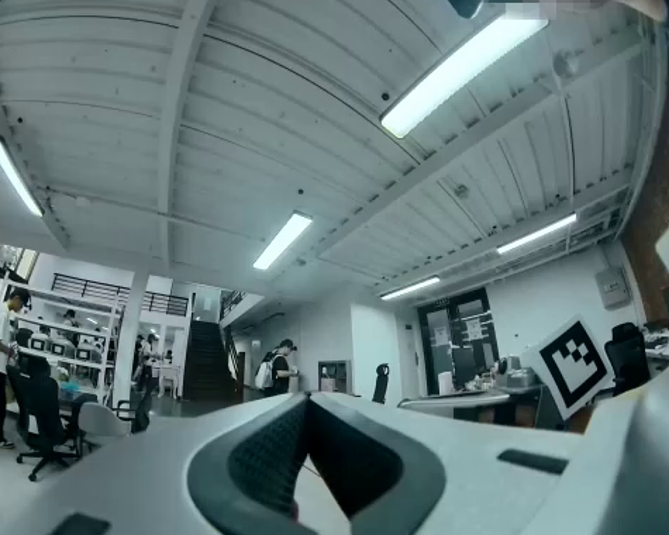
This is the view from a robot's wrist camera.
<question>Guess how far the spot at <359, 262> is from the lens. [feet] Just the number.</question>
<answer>12.1</answer>
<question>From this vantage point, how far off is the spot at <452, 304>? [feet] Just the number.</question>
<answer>16.5</answer>
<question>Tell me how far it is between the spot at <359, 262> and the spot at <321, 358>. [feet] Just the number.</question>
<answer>6.9</answer>
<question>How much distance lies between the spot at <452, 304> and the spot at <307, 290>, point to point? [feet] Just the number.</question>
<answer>11.9</answer>
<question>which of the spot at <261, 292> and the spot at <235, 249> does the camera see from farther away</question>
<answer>spot at <261, 292></answer>
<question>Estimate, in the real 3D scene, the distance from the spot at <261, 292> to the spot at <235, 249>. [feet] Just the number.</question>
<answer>4.0</answer>
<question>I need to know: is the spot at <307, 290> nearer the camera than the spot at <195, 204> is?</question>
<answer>no</answer>
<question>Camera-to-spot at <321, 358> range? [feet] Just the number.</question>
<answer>13.4</answer>
